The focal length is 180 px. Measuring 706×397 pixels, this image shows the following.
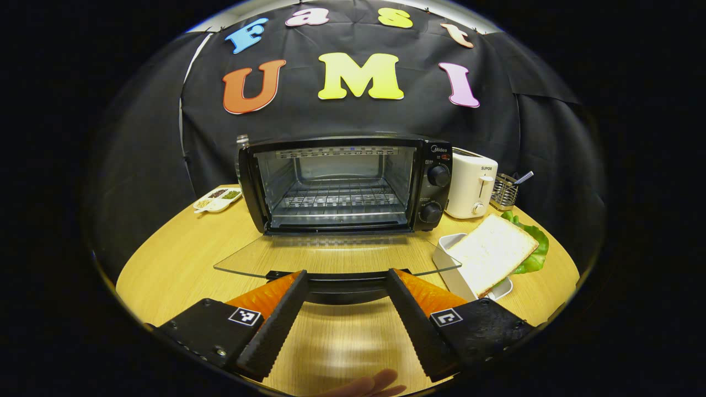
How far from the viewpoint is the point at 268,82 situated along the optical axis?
49.9 centimetres

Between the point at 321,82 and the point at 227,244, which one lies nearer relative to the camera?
the point at 227,244

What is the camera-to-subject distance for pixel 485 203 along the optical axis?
316 millimetres

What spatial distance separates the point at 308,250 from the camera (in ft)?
0.946

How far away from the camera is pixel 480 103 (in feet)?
1.730

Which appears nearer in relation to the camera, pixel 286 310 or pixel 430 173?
pixel 286 310

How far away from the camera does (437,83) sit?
1.693 ft

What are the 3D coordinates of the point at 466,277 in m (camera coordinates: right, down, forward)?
(0.143, 0.104, 0.165)

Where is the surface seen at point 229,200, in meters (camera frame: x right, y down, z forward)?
(-0.349, -0.005, 0.424)

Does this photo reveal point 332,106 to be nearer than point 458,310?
No

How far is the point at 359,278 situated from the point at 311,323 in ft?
0.353

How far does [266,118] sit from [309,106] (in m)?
0.181

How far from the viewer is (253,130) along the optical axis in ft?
1.913

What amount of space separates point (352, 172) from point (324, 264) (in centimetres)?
28.8

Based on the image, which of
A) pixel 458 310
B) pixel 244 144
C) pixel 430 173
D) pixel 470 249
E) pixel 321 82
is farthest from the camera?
pixel 321 82

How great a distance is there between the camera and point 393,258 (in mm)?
265

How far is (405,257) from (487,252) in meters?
0.134

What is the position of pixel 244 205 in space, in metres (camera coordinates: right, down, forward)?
(-0.303, 0.009, 0.441)

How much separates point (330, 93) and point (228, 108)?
0.454 m

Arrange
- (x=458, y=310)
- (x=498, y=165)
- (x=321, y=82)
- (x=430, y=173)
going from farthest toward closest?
1. (x=498, y=165)
2. (x=321, y=82)
3. (x=430, y=173)
4. (x=458, y=310)

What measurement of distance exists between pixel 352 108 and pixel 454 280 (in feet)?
2.198

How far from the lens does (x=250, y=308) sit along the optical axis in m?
0.074

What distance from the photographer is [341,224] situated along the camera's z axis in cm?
29.8
